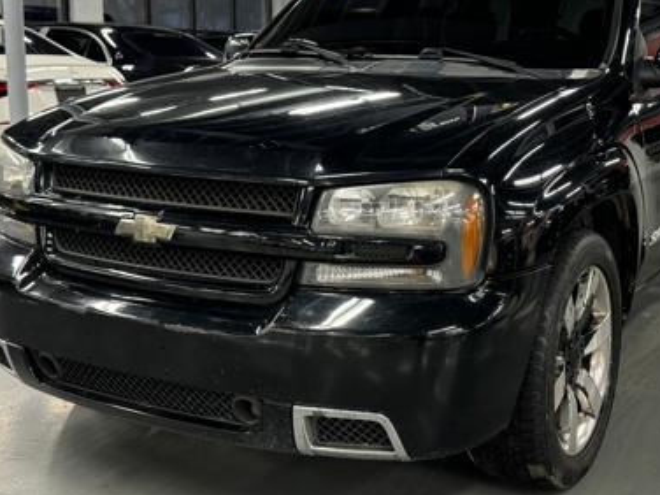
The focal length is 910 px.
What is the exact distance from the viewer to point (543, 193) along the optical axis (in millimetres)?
2023

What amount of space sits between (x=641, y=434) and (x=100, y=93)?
75.1 inches

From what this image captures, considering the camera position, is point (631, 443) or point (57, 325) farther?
point (631, 443)

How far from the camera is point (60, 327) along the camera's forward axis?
2.15 meters

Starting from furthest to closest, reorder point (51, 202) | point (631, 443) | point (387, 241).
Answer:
point (631, 443), point (51, 202), point (387, 241)

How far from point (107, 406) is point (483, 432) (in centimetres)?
88

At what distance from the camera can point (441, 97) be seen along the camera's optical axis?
2.30 m

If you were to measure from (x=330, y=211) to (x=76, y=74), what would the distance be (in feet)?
19.0

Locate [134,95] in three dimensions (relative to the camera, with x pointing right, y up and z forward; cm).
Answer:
(-54, 42, 254)

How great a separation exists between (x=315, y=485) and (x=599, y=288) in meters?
0.93

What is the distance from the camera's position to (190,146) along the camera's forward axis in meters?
2.06

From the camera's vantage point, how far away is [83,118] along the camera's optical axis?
7.76ft

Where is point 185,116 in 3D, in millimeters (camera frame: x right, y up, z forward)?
(-347, 316, 2219)

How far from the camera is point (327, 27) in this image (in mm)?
3175

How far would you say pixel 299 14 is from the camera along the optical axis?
3.37m

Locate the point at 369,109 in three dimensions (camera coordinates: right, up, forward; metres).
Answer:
(0.10, 0.33, 2.19)

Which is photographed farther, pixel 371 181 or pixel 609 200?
pixel 609 200

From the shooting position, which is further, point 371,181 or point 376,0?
point 376,0

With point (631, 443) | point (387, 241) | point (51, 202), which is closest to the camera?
point (387, 241)

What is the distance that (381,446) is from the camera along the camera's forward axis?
195 centimetres

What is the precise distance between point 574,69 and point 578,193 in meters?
0.59

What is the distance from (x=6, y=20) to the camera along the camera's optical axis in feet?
19.0

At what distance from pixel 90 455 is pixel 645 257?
1.74 metres
